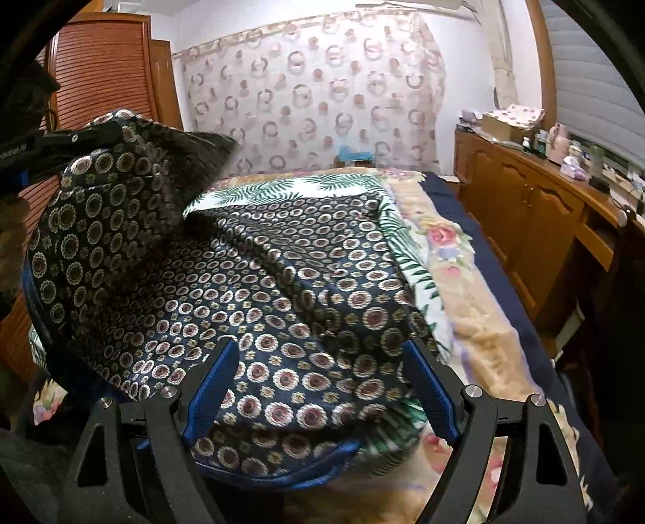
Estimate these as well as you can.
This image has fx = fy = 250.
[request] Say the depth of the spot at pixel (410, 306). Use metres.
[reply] 0.145m
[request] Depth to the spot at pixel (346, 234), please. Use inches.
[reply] 9.7in
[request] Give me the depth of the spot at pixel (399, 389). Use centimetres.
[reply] 12.2cm
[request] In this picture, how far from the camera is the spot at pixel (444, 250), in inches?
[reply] 28.2in
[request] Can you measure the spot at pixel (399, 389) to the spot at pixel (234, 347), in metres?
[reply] 0.088m
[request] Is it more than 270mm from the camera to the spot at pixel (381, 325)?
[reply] nope
